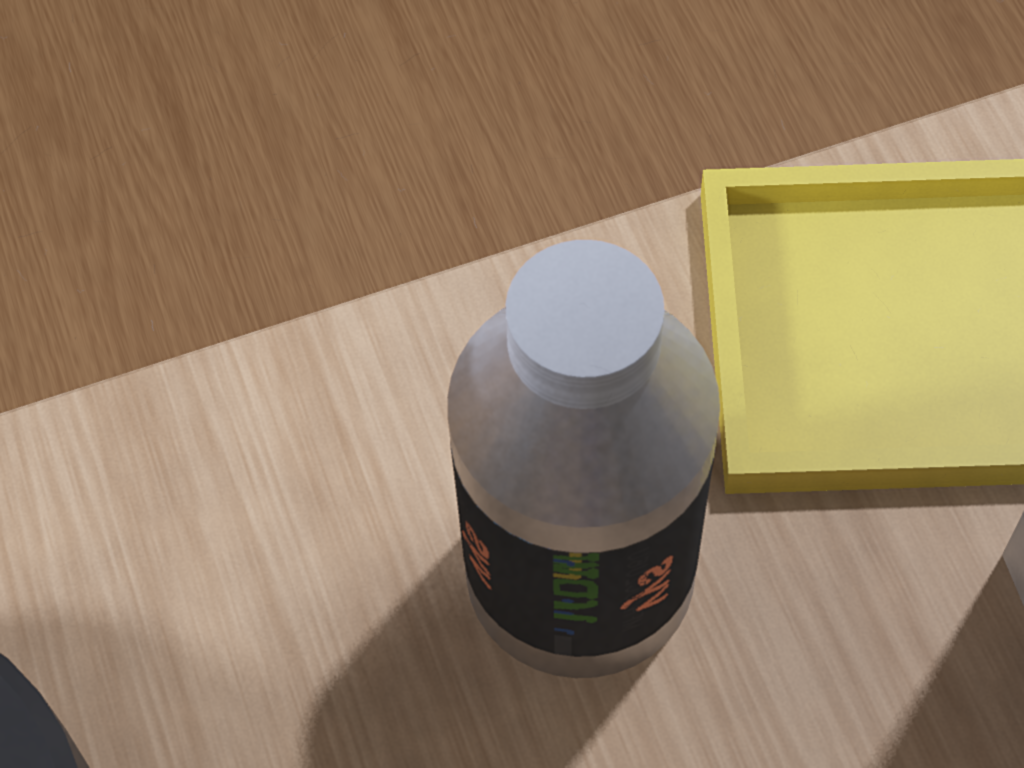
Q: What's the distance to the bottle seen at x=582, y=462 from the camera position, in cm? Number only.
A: 38.9
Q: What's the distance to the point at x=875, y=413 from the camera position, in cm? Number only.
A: 50.3
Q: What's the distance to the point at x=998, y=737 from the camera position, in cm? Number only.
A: 46.6
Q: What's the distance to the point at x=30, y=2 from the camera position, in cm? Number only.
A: 156.0
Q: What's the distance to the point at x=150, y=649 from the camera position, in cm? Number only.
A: 48.1
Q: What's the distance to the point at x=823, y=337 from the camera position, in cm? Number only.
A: 51.4
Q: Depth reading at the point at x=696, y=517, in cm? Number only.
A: 42.6
